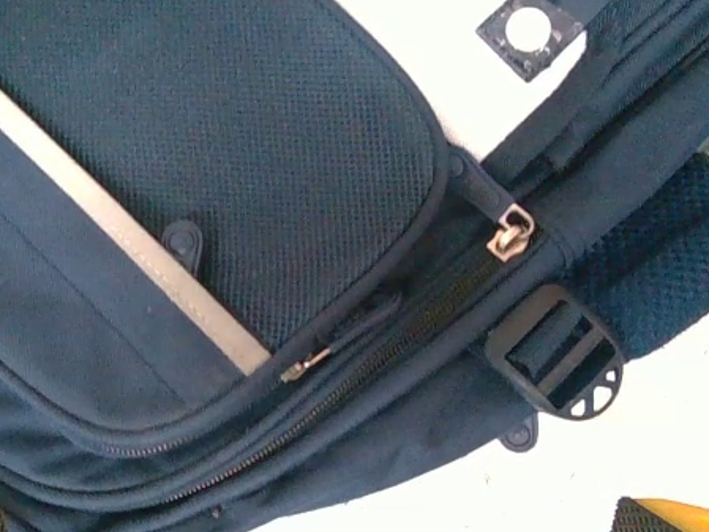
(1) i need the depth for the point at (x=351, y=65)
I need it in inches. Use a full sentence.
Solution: In this image, the depth of the point at (x=351, y=65) is roughly 7.3 inches.
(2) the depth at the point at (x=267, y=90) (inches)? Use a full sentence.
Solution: In camera coordinates, the point at (x=267, y=90) has a depth of 7.3 inches.
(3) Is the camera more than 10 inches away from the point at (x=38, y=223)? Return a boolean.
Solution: false
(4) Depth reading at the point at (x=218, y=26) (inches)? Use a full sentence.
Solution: The scene depth at the point at (x=218, y=26) is 7.5 inches.
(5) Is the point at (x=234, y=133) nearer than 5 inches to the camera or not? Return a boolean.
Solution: false
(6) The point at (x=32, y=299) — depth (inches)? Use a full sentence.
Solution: The distance from the camera to the point at (x=32, y=299) is 7.2 inches.
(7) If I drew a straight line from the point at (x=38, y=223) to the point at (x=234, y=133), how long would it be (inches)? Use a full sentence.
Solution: The point at (x=38, y=223) and the point at (x=234, y=133) are 2.7 inches apart.
